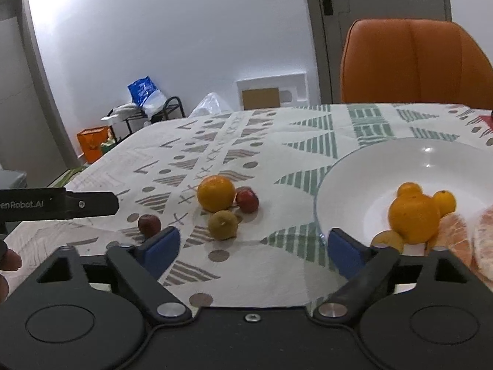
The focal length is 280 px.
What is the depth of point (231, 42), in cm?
167.4
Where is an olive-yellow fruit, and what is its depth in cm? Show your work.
Pixel: (222, 224)
Edges: (207, 225), (238, 225)
Size in the image = 238 - 207 = 31 px
Physical size: about 2.8 cm
Distance = focal length * physical size / size in the image = 280 * 2.8 / 31 = 25.3 cm
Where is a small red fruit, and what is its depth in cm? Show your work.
Pixel: (247, 200)
Edges: (241, 189), (252, 212)
Size in the image = sqrt((252 - 241)^2 + (212 - 189)^2) = 25 px
Physical size: about 2.5 cm
Distance = focal length * physical size / size in the image = 280 * 2.5 / 25 = 28.0 cm
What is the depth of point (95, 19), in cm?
178.4
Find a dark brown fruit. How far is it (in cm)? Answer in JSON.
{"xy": [149, 225], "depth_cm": 26.4}
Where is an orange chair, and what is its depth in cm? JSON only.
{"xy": [418, 65], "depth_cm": 63.2}
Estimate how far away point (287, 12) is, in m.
1.48
